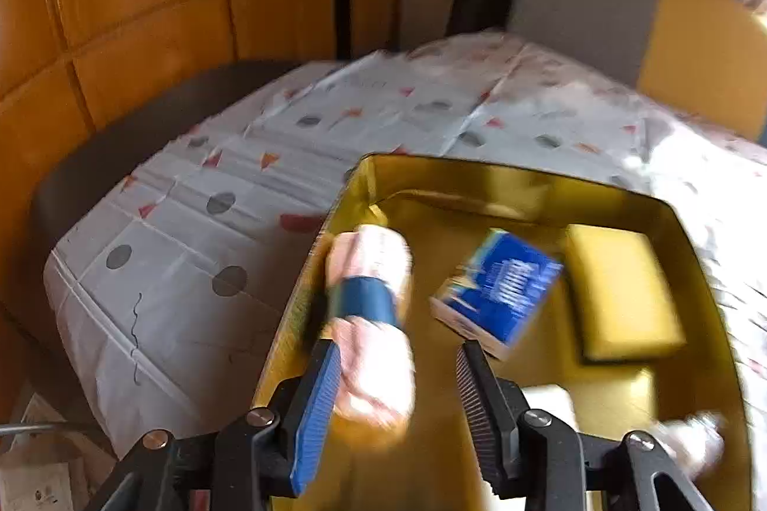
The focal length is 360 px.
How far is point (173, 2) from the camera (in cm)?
49.3
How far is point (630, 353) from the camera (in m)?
0.191
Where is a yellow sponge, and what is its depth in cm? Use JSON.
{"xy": [618, 281], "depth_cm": 21.0}
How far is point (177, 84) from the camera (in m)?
0.578
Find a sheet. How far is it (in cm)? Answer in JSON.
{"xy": [169, 286], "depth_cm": 24.5}
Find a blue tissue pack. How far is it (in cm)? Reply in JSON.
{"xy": [498, 289], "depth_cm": 21.1}
